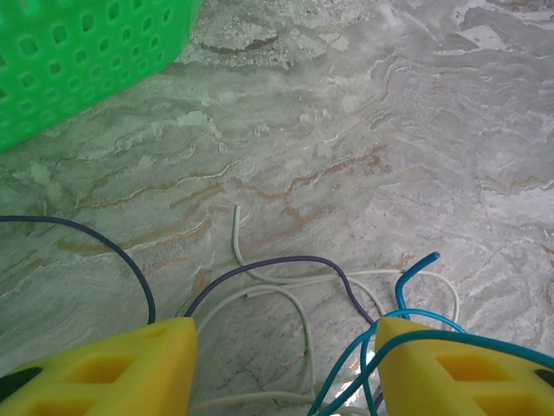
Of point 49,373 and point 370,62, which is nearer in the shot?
point 49,373

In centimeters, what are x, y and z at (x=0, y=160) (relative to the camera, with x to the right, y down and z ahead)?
(-9.9, -1.7, 11.9)

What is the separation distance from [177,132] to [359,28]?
0.395 ft

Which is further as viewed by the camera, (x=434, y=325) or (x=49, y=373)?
(x=434, y=325)

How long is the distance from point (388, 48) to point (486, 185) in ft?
0.303

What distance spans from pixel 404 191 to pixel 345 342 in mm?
75

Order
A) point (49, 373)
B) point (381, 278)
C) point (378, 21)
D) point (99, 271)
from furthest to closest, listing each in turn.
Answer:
1. point (378, 21)
2. point (381, 278)
3. point (99, 271)
4. point (49, 373)

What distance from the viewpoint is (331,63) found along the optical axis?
0.175m

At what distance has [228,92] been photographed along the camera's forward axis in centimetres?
15.2

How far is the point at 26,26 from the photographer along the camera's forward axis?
0.071 metres

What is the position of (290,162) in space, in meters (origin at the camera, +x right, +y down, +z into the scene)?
(0.004, -0.020, 0.150)

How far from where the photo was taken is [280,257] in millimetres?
135

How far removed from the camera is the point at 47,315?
0.108 metres

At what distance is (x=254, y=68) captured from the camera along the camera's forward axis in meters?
0.160

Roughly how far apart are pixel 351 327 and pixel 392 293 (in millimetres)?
24

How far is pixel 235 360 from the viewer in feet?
0.393

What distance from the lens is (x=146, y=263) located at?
0.121 metres
